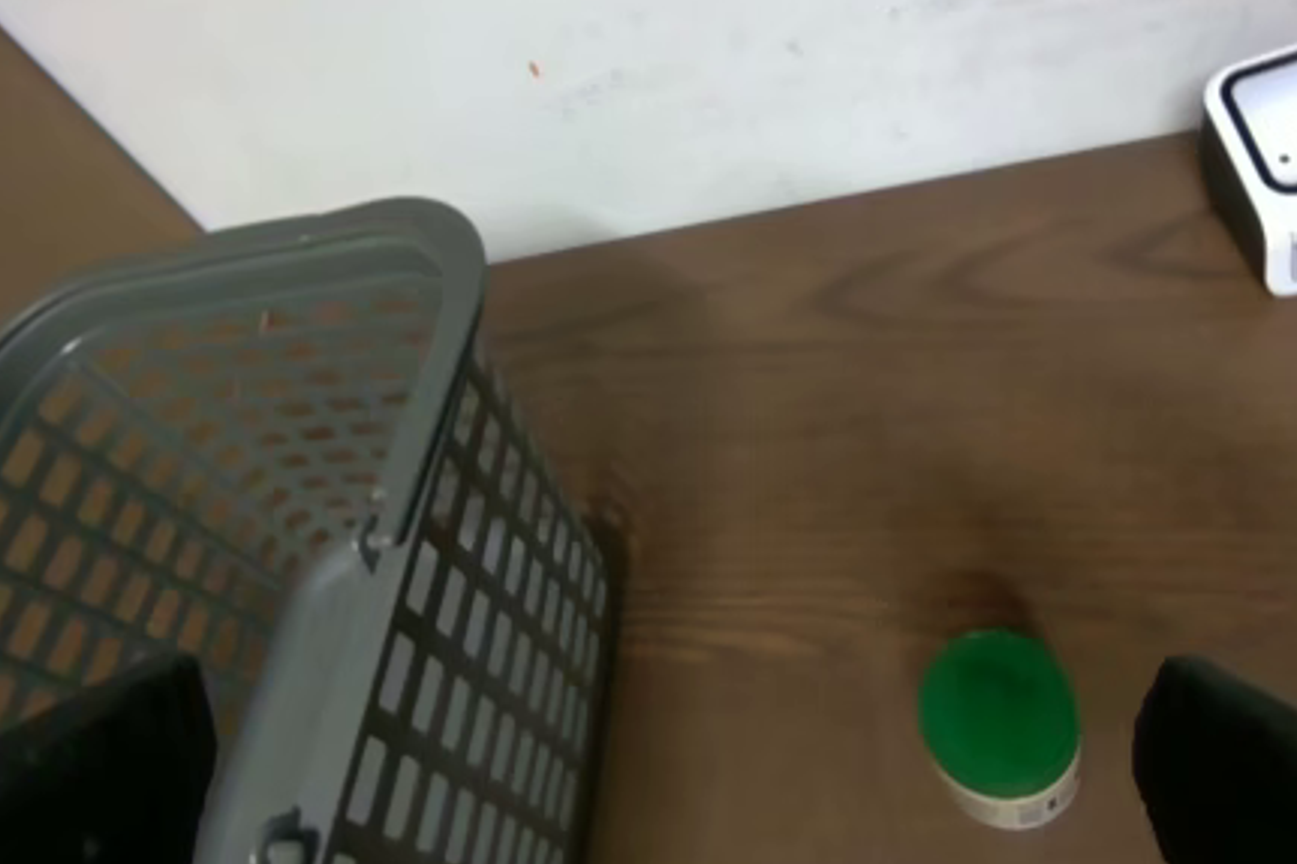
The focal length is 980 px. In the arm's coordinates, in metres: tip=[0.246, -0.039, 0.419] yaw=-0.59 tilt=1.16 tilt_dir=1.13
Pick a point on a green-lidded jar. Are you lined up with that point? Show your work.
Green-lidded jar: at (997, 696)
Spot straight below the gripper: below the picture
Error right in the picture: about 0.038 m
Error up in the picture: about 0.118 m
Picture right, in the arm's axes = (cos(yaw), sin(yaw)) = (cos(-0.59), sin(-0.59)) = (0.831, -0.556)
Picture up, in the arm's axes = (-sin(yaw), cos(yaw)) = (0.556, 0.831)
Move = error right * picture right + error up * picture up = 0.038 * (0.831, -0.556) + 0.118 * (0.556, 0.831) = (0.097, 0.077) m
New position = tip + move = (0.246, -0.039) + (0.097, 0.077) = (0.343, 0.038) m
Distance to move = sqrt(0.097^2 + 0.077^2) = 0.124 m
Lined up (within 0.02 m)? 0.124 >= 0.02, so no
